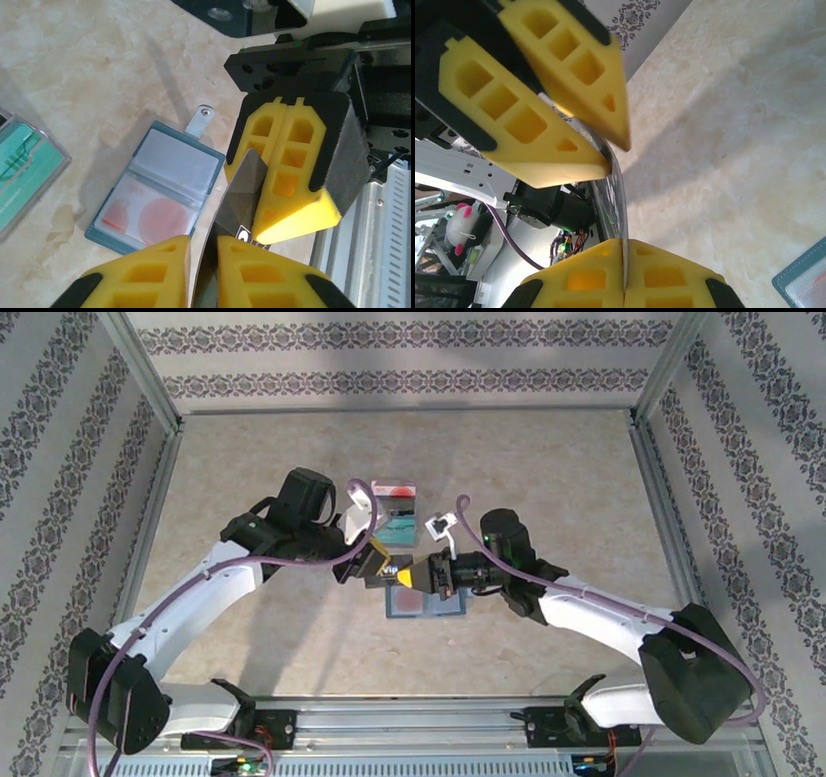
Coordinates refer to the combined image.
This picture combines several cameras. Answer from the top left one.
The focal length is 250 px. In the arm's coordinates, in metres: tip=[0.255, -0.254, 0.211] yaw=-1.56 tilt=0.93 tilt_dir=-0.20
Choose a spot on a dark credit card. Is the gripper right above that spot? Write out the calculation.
Dark credit card: pixel (243, 192)
Going straight down, the gripper lands at: (203, 248)
Offset right in the image ≈ 0.015 m
Offset up in the image ≈ 0.022 m
Image right, in the arm's axes = (cos(yaw), sin(yaw)) = (cos(-1.56), sin(-1.56)) = (0.011, -1.000)
Image up, in the arm's axes = (-sin(yaw), cos(yaw)) = (1.000, 0.011)
Move = offset right × image right + offset up × image up = 0.015 × (0.011, -1.000) + 0.022 × (1.000, 0.011) = (0.022, -0.015) m
Target = tip + move = (0.255, -0.254) + (0.022, -0.015) = (0.277, -0.269) m
Length of the move = √(0.022² + (-0.015)²) = 0.027 m
Lined up (within 0.02 m)? 0.027 ≥ 0.02, so no
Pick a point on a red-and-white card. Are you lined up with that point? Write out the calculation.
Red-and-white card: pixel (151, 218)
Going straight down, the gripper lands at: (203, 248)
Offset right in the image ≈ -0.005 m
Offset up in the image ≈ 0.047 m
Image right, in the arm's axes = (cos(yaw), sin(yaw)) = (cos(-1.56), sin(-1.56)) = (0.011, -1.000)
Image up, in the arm's axes = (-sin(yaw), cos(yaw)) = (1.000, 0.011)
Move = offset right × image right + offset up × image up = -0.005 × (0.011, -1.000) + 0.047 × (1.000, 0.011) = (0.047, 0.006) m
Target = tip + move = (0.255, -0.254) + (0.047, 0.006) = (0.302, -0.248) m
Length of the move = √(0.047² + 0.006²) = 0.047 m
Lined up (within 0.02 m)? 0.047 ≥ 0.02, so no
